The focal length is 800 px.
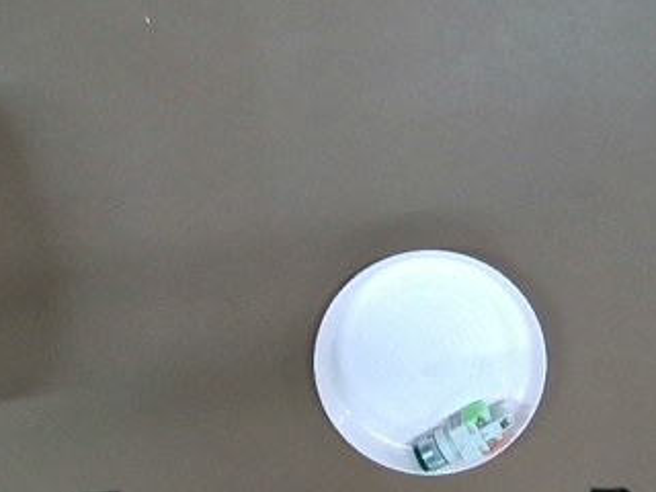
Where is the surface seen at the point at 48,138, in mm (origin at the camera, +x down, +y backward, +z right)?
(-86, -653, -221)

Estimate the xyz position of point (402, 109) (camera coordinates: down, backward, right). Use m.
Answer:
(-0.107, -0.615, 0.059)

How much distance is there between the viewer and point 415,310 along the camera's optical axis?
2.083 ft

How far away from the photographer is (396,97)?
614mm

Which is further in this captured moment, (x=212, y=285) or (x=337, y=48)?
(x=212, y=285)

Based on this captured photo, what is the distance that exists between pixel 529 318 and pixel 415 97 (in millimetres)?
196

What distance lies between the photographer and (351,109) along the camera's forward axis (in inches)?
24.41

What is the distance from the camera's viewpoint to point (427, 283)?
630mm

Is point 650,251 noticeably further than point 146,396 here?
No

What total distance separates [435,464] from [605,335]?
0.171 m

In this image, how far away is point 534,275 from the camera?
0.623 metres

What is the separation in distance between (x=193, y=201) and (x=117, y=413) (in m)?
0.190

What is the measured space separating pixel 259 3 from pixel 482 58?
0.584ft

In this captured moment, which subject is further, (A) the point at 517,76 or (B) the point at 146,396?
(B) the point at 146,396

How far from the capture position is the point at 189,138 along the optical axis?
2.098ft

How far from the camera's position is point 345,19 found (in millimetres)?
609

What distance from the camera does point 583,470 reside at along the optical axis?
2.112 feet

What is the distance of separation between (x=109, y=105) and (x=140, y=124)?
2.8 cm

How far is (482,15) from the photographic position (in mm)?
595

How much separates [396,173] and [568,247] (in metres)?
0.149

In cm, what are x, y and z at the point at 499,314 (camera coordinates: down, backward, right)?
(5.5, -62.7, 13.7)
